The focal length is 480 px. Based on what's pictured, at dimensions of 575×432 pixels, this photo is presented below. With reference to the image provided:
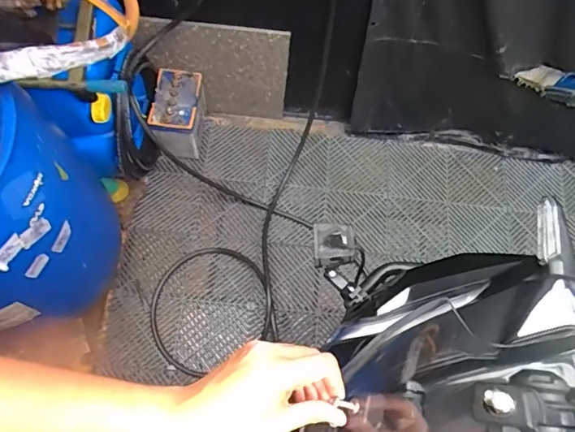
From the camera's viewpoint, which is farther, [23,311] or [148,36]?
[148,36]

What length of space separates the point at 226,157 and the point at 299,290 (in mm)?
504

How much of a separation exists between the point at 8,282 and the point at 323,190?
0.963 m

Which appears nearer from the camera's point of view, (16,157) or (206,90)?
(16,157)

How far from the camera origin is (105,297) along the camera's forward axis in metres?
1.396

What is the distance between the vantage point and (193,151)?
1567 millimetres

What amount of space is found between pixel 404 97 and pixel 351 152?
276 millimetres

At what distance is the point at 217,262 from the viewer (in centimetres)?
147.0

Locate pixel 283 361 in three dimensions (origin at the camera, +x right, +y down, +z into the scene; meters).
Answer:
(-0.004, 0.118, 0.386)

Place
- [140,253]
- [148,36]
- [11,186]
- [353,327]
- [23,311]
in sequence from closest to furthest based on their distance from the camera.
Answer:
[353,327]
[11,186]
[23,311]
[148,36]
[140,253]

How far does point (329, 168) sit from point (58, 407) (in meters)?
1.319

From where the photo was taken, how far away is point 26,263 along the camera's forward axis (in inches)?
33.75

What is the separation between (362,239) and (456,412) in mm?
1118

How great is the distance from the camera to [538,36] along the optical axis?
3.645ft

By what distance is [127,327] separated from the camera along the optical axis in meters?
1.385

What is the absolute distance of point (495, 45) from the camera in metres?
1.145

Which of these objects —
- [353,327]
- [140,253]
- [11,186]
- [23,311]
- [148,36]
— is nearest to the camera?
[353,327]

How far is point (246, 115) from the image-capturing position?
5.497ft

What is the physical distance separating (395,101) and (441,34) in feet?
0.889

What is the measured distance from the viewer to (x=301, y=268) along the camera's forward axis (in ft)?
4.864

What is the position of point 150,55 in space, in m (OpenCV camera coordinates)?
(-0.387, -0.454, 1.353)

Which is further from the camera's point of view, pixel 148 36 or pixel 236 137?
pixel 236 137

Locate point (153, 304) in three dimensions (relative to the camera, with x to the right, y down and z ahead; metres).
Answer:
(-0.390, 0.257, 1.398)
